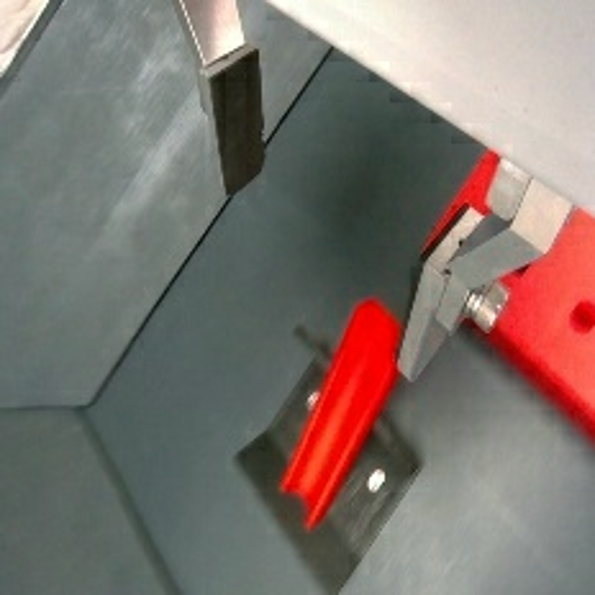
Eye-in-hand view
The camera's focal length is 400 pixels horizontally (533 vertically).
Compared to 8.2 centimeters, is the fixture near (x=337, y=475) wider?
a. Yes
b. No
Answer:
b.
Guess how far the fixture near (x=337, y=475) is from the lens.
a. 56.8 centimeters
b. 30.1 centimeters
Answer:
b.
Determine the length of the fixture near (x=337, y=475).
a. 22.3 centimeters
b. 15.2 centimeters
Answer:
b.
